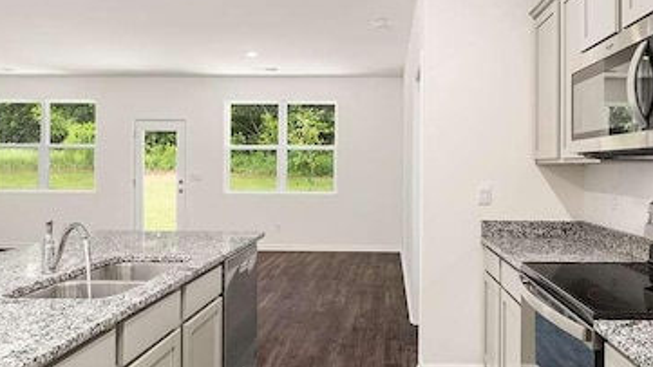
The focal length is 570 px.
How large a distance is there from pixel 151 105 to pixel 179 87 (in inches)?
20.6

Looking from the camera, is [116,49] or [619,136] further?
[116,49]

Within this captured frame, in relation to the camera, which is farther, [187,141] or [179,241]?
[187,141]

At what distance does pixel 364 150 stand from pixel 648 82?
281 inches

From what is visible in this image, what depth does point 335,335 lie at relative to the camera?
14.4 feet

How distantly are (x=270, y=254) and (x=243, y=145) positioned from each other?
176cm

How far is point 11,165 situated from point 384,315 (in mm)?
7210

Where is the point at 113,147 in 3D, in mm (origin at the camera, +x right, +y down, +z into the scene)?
(-3222, -542, 9142)

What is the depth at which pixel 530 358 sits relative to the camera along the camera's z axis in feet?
7.07

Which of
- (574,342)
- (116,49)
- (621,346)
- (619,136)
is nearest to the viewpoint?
(621,346)

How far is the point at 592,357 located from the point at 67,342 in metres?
1.33

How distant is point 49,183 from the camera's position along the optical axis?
368 inches

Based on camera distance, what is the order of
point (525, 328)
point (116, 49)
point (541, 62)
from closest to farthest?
1. point (525, 328)
2. point (541, 62)
3. point (116, 49)

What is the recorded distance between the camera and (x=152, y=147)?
913 centimetres

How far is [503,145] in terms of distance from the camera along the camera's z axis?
3.34 meters

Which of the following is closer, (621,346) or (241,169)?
(621,346)

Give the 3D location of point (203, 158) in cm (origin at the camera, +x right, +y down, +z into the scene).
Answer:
(-185, -38, 902)

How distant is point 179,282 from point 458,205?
70.9 inches

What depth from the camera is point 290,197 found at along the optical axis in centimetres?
889

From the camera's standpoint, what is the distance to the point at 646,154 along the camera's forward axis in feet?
5.90

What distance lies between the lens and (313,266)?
7455 millimetres

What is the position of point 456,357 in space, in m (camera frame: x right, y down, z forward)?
(0.79, 1.05, 3.37)

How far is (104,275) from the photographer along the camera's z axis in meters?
2.67
